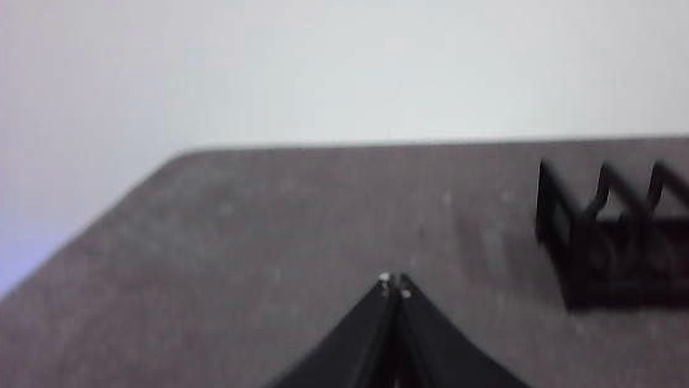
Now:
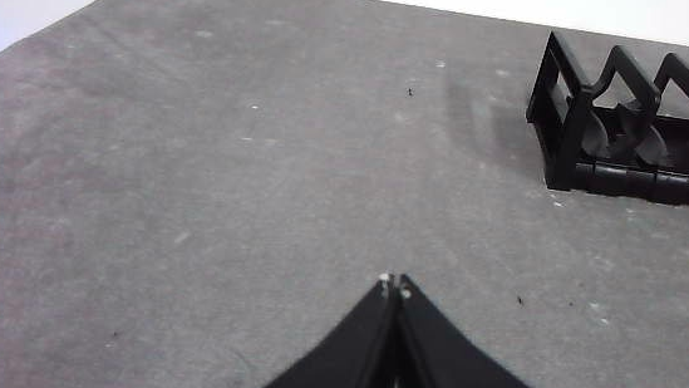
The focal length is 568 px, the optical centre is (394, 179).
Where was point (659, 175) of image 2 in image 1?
[672, 282]
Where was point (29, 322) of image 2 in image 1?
out of view
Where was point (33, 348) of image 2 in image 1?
out of view
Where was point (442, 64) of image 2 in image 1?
[448, 198]
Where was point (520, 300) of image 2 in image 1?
out of view
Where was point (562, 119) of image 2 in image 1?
[566, 242]
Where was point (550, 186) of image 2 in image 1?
[569, 310]
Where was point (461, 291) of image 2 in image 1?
out of view
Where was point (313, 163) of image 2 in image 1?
hidden
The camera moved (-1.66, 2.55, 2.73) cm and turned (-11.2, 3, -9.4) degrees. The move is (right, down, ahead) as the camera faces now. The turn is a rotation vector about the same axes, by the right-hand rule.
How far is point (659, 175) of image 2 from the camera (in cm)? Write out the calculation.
In image 1: (672, 282)
Lens distortion: small
With the camera's turn undone = (672, 282) rotated by (11.2, -3, 9.4) degrees = (620, 209)
Disparity in x = 620 - 659 = -39 px
Pixels from centre = 620 - 394 = 226 px
Depth = (focal length * move right - pixels from centre * move ahead) / disparity = (568 * (-1.66) - 226 * 2.73) / (-39) = (-942.88 - 616.98) / (-39) = -1559.86 / (-39) = 40.0 cm
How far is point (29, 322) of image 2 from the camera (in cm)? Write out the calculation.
In image 1: out of view, so can't triangulate
Depth: about 25.7 cm
